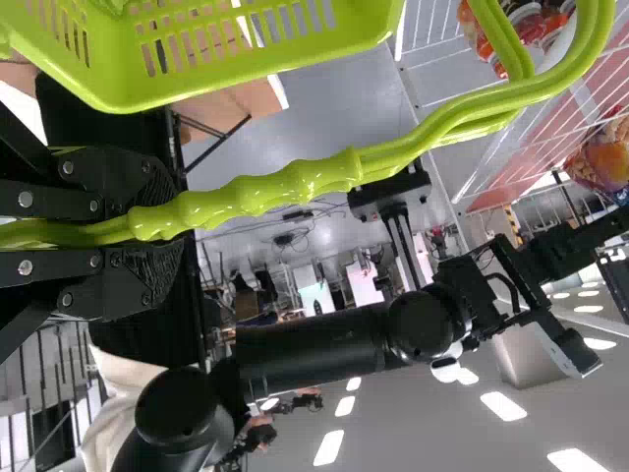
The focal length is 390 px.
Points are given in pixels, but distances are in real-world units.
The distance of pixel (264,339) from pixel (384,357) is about 129 millimeters.
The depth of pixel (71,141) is 1126 millimeters.
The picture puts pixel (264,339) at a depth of 409 millimeters.
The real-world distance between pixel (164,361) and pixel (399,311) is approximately 827 millimeters.
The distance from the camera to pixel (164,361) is 1020 millimeters.
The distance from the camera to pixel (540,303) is 433 millimeters.
